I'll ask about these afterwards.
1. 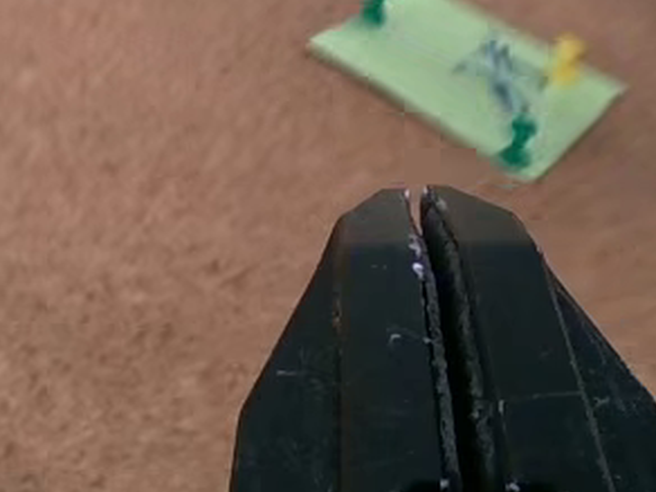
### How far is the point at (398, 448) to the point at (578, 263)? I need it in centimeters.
about 14.9 centimeters

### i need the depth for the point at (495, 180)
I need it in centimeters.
about 21.5 centimeters

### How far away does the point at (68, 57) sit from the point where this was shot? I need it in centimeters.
about 22.6 centimeters

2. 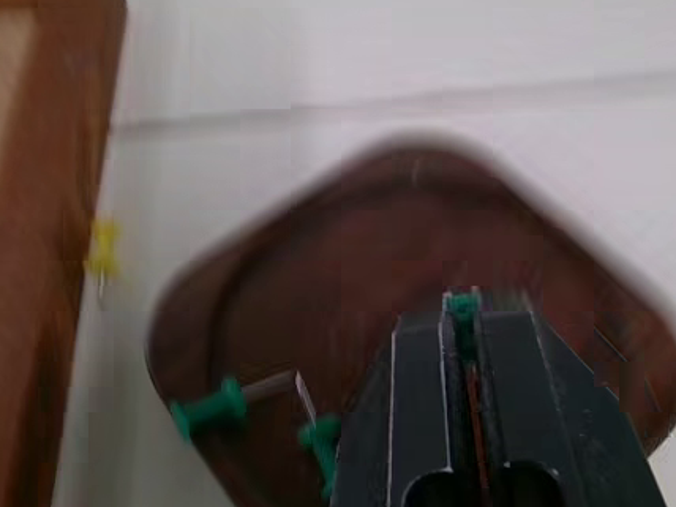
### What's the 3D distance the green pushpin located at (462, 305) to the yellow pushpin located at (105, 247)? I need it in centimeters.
about 10.2 centimeters

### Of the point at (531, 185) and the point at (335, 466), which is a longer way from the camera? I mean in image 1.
the point at (531, 185)

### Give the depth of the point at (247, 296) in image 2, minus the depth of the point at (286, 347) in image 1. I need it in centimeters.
5.7 centimeters

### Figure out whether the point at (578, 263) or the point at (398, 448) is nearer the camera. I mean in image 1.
the point at (398, 448)

